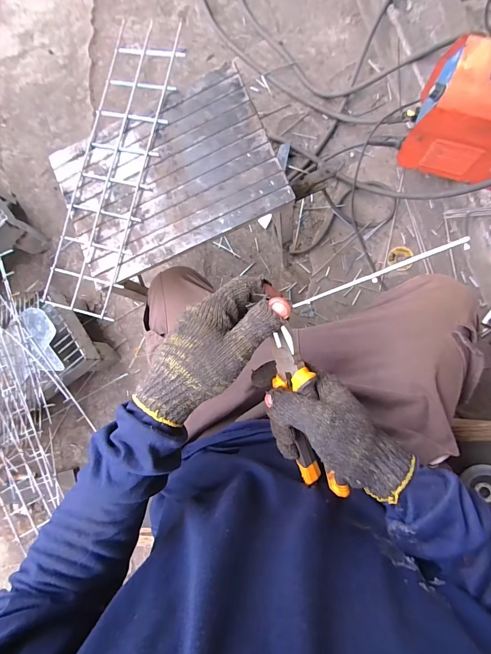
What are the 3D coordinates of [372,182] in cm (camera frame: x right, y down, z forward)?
(32.1, -36.8, 85.0)

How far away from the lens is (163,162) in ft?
1.718

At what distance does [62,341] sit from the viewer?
753mm

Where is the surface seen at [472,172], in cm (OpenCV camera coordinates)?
(47.8, -32.5, 71.7)

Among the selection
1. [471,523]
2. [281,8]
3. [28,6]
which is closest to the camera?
[471,523]

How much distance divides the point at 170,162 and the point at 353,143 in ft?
1.945

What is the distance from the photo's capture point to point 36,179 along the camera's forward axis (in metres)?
1.010

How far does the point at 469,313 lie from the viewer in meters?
0.517

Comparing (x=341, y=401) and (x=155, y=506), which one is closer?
(x=341, y=401)

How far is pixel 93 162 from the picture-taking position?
539 mm

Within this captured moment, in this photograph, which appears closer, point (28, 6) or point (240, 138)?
point (240, 138)

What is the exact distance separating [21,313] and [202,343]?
70.1cm

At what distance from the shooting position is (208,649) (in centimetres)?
16.2

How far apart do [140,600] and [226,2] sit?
1365 mm

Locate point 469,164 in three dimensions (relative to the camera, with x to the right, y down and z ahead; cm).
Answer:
(45.8, -33.1, 69.4)

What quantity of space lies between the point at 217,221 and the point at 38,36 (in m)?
1.132

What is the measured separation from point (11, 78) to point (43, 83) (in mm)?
119

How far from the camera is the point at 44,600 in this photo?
0.797 feet

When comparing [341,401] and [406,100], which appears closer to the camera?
[341,401]

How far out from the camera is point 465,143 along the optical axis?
646mm

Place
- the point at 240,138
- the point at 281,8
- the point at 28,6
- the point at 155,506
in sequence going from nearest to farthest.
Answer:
the point at 155,506
the point at 240,138
the point at 281,8
the point at 28,6

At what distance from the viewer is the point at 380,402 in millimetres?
452

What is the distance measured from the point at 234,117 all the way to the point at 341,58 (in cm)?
62.5
